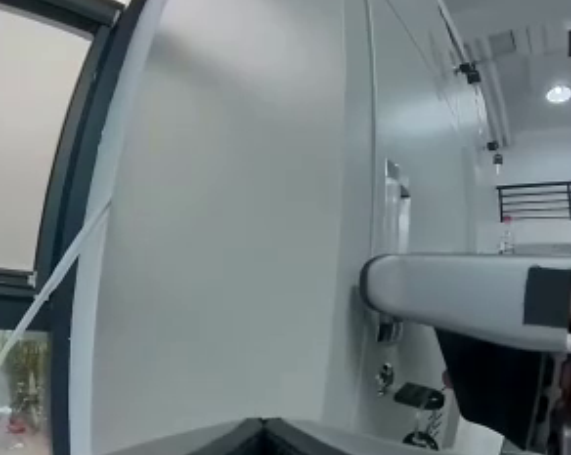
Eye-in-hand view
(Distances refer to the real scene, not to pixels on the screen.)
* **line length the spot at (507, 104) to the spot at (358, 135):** 675 centimetres
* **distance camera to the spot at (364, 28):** 18 centimetres
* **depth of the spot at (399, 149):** 19 centimetres
